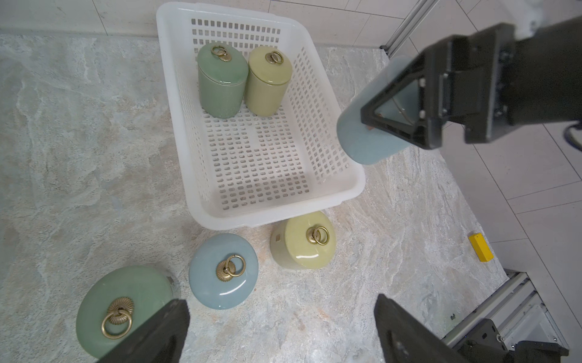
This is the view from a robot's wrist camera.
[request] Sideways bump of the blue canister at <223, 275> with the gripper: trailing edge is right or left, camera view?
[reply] right
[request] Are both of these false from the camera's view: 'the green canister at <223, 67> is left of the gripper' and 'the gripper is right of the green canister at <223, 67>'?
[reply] no
